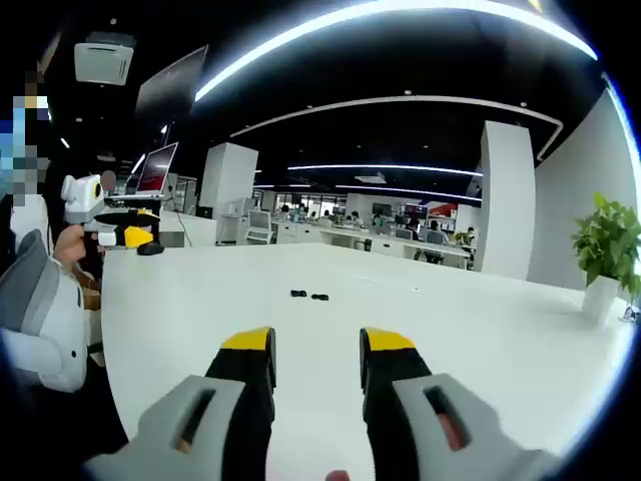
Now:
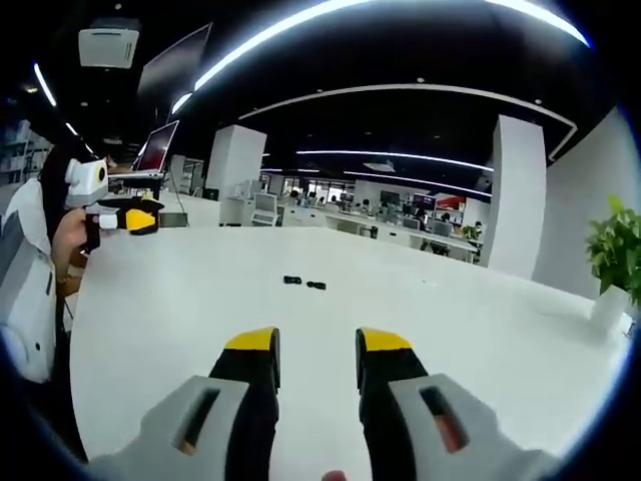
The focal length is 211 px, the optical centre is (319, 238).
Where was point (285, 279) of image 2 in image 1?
[292, 293]
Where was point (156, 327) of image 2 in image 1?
[182, 339]
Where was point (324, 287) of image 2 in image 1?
[326, 298]
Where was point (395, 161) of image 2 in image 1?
[385, 173]
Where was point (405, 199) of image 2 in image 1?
[397, 210]
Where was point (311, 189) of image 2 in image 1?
[304, 204]
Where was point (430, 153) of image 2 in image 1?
[420, 163]
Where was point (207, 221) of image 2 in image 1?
[204, 240]
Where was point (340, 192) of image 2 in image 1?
[332, 206]
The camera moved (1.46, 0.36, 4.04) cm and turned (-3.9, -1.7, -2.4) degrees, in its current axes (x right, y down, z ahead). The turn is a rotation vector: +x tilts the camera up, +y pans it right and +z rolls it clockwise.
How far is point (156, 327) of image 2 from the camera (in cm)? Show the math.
Match in image 1: (182, 339)
Lens distortion: too large to triangulate
Depth ≈ 16.3 cm
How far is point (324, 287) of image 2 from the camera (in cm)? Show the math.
Match in image 1: (326, 298)
Lens distortion: small
Corrected for the turn = (326, 298) rotated by (3.9, 1.7, 2.4) degrees = (330, 283)
Parallax in x = 330 − 324 = 6 px, too small to triangulate
Depth ≈ 39.2 cm
